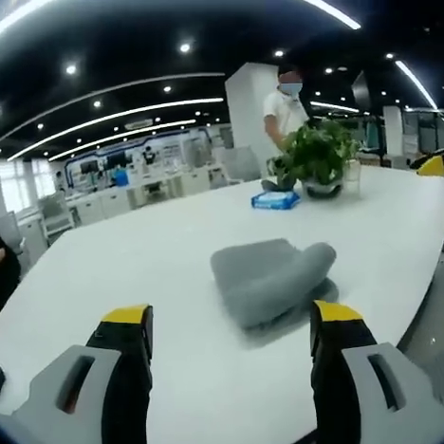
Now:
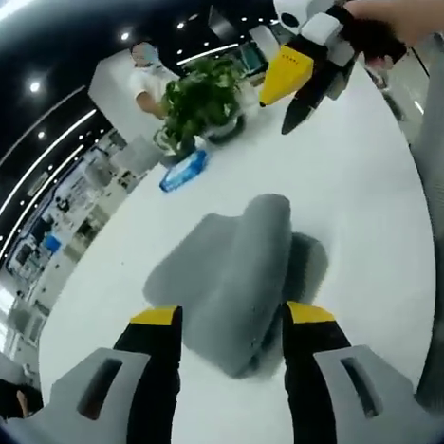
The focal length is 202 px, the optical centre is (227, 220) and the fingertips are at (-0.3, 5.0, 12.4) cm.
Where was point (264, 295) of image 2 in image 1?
[291, 295]
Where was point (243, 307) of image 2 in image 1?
[273, 296]
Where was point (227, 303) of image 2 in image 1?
[265, 290]
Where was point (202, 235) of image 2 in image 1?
[270, 248]
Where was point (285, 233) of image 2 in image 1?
[323, 272]
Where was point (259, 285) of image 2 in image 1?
[292, 287]
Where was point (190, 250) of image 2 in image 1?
[259, 251]
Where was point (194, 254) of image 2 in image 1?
[261, 255]
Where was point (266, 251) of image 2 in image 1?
[305, 276]
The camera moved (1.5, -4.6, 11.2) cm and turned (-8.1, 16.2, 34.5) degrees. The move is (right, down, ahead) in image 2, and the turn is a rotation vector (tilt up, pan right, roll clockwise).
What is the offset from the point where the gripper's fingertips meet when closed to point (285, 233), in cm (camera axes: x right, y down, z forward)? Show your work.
Match in image 1: (323, 272)
Lens distortion: too large to triangulate
Depth ≈ 19.2 cm
Right of the camera = (x − centre x) × depth / focal length = (285 − 227) × 19.2 / 202 = 5.5 cm
Down from the camera = (y − centre y) × depth / focal length = (233 − 220) × 19.2 / 202 = 1.2 cm
Offset = (right, down, depth) − fingertips = (5.5, 1.2, 19.2) − (-0.3, 5.0, 12.4) = (5.8, -3.8, 6.8) cm
Between the fingers? no
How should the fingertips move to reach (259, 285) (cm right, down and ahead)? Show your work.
Match in image 1: (292, 287)
Lens distortion: small
Without the rotation = (292, 287) rotated by (8.1, -16.2, -34.5) degrees = (251, 227)
Shift in y = 227 − 285 = -58 px
Pixels from centre = 227 − 220 = 7 px
Depth = (focal length × move down − pixels from centre × move ahead) / shift = (202 × (-4.6) − 7 × 11.2) / (-58) = (-929.2 − 78.4) / (-58) = -1007.6 / (-58) = 17.4 cm
Right of the camera ≈ 2.9 cm
Down from the camera ≈ 5.8 cm
Offset = (right, down, depth) − fingertips = (2.9, 5.8, 17.4) − (-0.3, 5.0, 12.4) = (3.2, 0.8, 5.0) cm
Between the fingers? no
